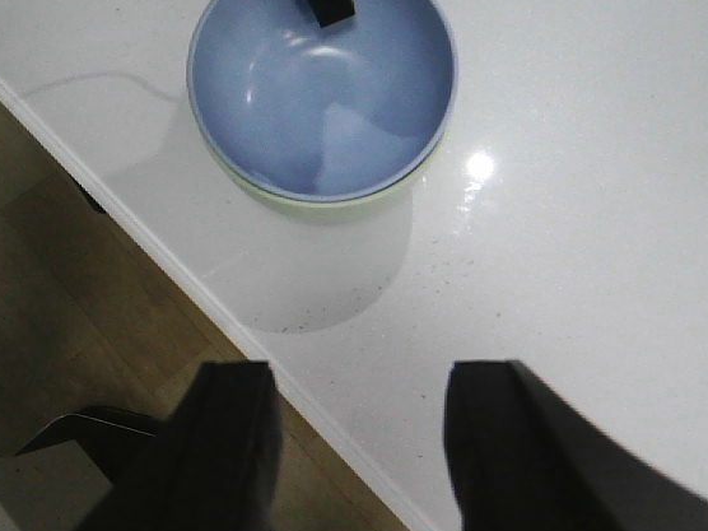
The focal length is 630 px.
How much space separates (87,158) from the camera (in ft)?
1.224

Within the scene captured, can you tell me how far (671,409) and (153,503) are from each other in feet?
1.025

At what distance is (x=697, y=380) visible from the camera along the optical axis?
0.331 m

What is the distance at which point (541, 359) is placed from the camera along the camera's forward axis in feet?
1.094

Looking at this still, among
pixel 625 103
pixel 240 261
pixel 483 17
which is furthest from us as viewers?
pixel 483 17

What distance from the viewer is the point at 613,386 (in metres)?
0.329

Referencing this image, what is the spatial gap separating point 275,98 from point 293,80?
0.60 inches

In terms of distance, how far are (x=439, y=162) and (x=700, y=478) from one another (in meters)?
0.212

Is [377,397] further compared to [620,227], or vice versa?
[620,227]

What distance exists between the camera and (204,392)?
0.320 feet

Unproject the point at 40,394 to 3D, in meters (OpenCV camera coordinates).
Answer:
(-0.517, 0.211, 1.046)

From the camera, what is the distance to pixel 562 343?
13.28 inches

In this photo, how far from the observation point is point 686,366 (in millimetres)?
334

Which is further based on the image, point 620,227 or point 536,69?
point 536,69

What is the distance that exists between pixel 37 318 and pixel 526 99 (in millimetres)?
977

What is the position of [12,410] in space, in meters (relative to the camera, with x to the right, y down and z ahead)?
(-0.557, 0.236, 1.035)

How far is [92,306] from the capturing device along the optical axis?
1.102m

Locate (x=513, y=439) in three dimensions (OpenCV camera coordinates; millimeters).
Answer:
(22, 24, 89)

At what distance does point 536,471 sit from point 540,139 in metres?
0.332

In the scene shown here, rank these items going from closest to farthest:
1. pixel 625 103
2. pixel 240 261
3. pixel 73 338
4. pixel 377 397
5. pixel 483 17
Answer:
pixel 377 397
pixel 240 261
pixel 625 103
pixel 483 17
pixel 73 338

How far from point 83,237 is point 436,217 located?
37.50 inches

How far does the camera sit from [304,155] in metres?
0.356
